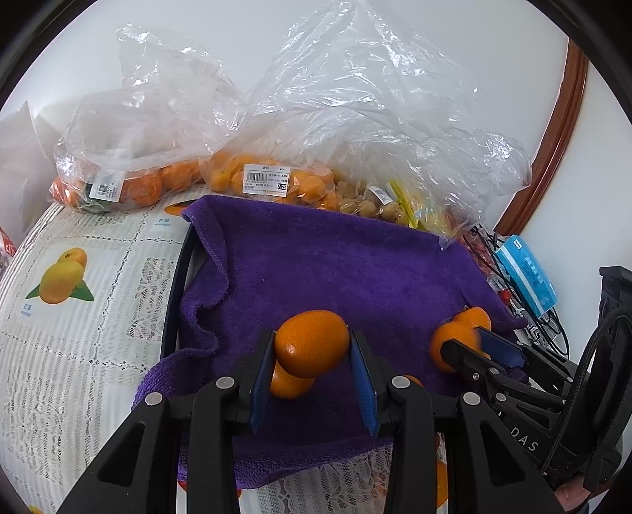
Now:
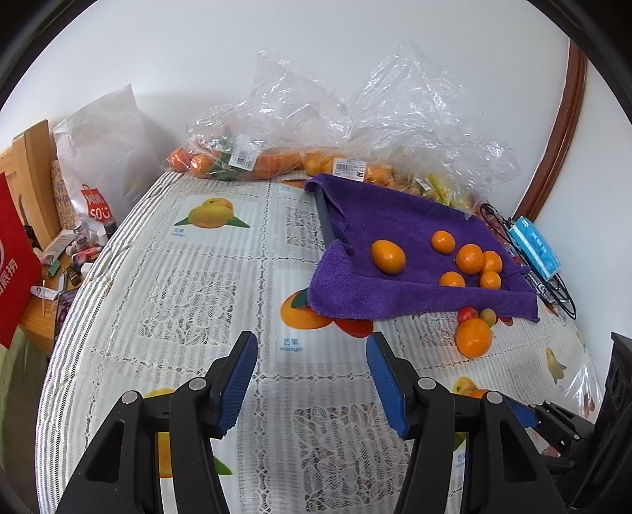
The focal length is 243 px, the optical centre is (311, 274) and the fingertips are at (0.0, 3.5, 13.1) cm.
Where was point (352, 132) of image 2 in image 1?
[245, 124]
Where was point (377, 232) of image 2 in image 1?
[285, 293]
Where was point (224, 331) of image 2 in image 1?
[58, 471]
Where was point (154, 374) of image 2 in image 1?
out of view
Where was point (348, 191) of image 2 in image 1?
[250, 220]
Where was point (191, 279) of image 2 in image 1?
[29, 387]
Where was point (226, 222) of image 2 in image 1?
[72, 292]
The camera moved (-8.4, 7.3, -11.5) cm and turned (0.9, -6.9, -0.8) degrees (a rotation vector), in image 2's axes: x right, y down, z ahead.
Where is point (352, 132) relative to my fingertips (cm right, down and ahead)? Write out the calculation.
Same point in image 1: (245, 124)
Lens distortion: too large to triangulate
Depth by eye ~ 27.4 cm
Right of the camera ~ 5.3 cm
Down from the camera ~ -18.5 cm
From the fingertips = (right, down, depth) - fingertips = (5.3, -18.5, 27.4) - (0.0, 3.5, 13.1) = (5.3, -22.0, 14.3) cm
Would the fingertips close on that exact spot? no
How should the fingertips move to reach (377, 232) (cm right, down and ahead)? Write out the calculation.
Same point in image 1: (285, 293)
Lens distortion: small
Corrected for the turn = (285, 293) rotated by (-0.9, 6.9, 0.8) degrees = (314, 297)
Parallax in y = 297 - 232 = 65 px
Pixels from centre = 297 - 274 = 23 px
Depth = (focal length * move down - pixels from centre * move ahead) / parallax = (243 * 7.3 - 23 * (-11.5)) / 65 = (1773.9 - (-264.5)) / 65 = 2038.4 / 65 = 31.4 cm
Right of the camera ~ 8.9 cm
Down from the camera ~ -5.6 cm
From the fingertips = (right, down, depth) - fingertips = (8.9, -5.6, 31.4) - (0.0, 3.5, 13.1) = (8.9, -9.1, 18.3) cm
Would the fingertips close on that exact spot? no
